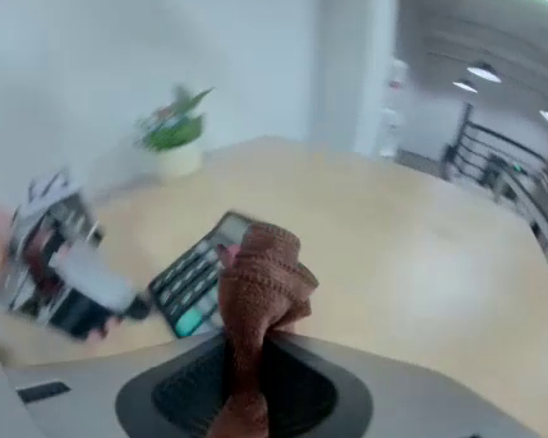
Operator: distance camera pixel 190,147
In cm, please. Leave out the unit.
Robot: 45.1
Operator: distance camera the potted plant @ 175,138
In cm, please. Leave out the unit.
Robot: 40.9
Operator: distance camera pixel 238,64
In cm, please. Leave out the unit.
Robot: 58.9
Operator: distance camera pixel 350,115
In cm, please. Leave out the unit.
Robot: 102.7
